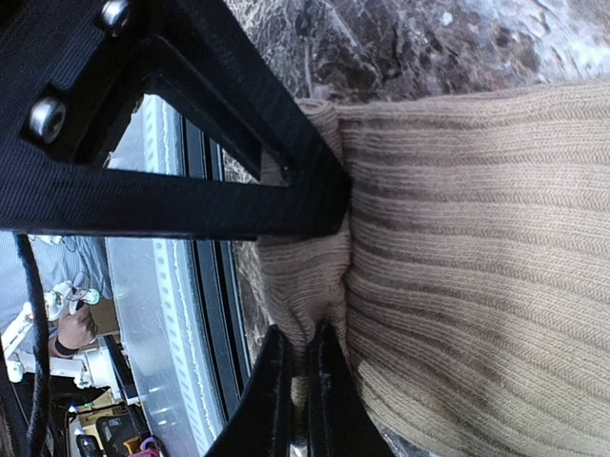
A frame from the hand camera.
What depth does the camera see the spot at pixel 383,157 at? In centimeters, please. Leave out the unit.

6.8

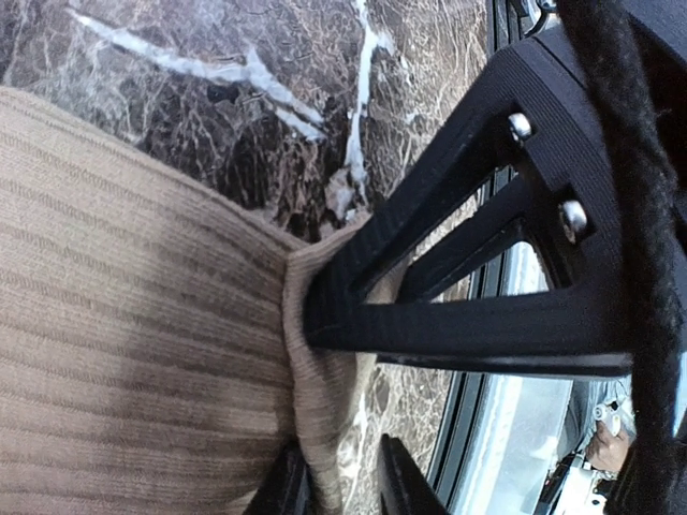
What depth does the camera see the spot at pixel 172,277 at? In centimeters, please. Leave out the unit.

7.2

